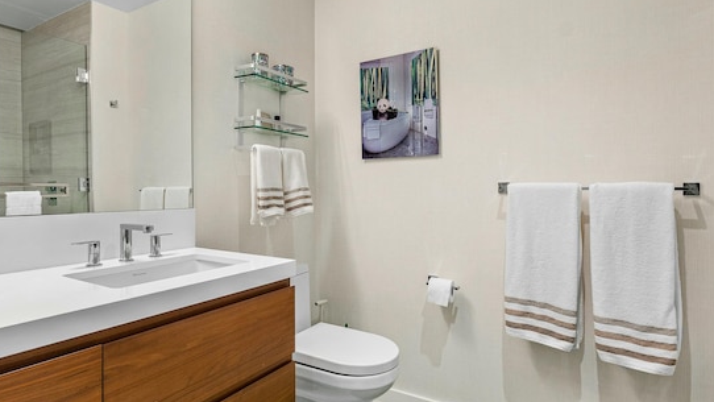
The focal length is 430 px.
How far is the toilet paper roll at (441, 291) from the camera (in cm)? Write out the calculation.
Endpoints: (441, 277), (441, 307)
True size ≈ 13.7 cm
Size in pixels = 307 - 277 = 30 px
Depth = focal length * true size / size in pixels = 430 * 13.7 / 30 = 196.4 cm
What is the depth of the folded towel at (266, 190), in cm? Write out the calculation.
Endpoints: (266, 144), (267, 225)
True size ≈ 36.4 cm
Size in pixels = sqrt((267 - 266)^2 + (225 - 144)^2) = 81 px
Depth = focal length * true size / size in pixels = 430 * 36.4 / 81 = 193.2 cm
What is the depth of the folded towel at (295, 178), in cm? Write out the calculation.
Endpoints: (294, 148), (298, 216)
True size ≈ 32.9 cm
Size in pixels = sqrt((298 - 294)^2 + (216 - 148)^2) = 68 px
Depth = focal length * true size / size in pixels = 430 * 32.9 / 68 = 208.0 cm
